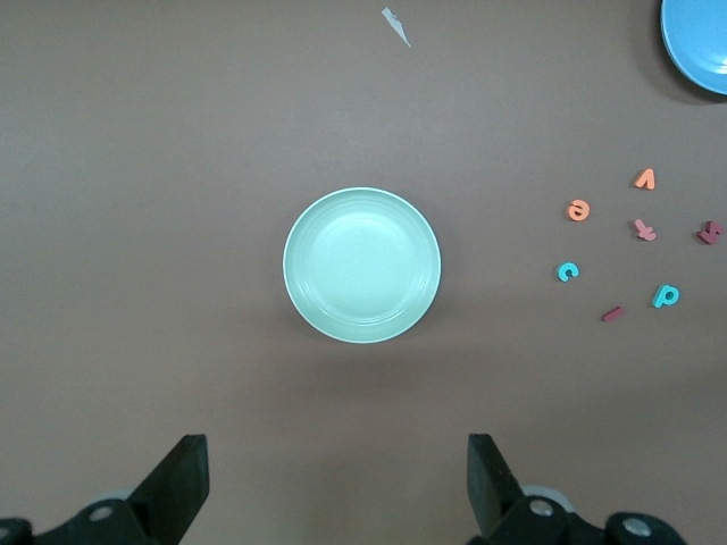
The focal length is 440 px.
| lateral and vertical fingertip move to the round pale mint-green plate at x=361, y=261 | 0.3cm right / 4.6cm up. |
